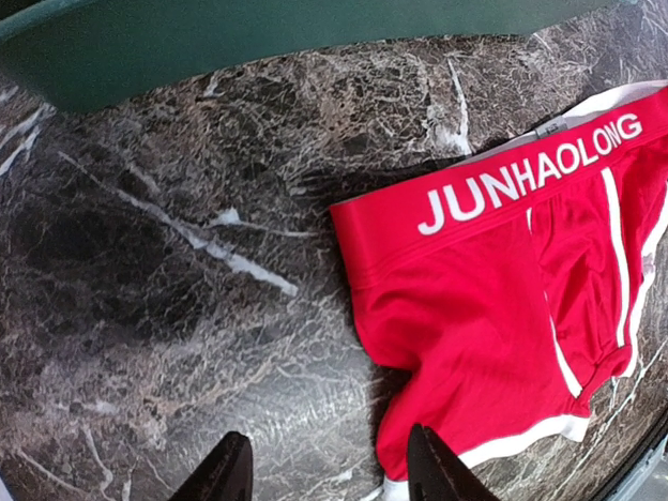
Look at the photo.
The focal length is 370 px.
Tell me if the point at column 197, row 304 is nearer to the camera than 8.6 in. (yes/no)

yes

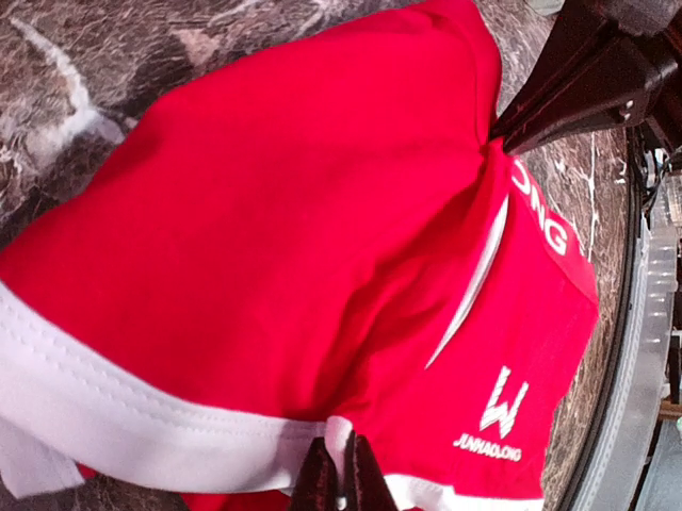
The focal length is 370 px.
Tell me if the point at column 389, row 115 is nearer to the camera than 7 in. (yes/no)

yes

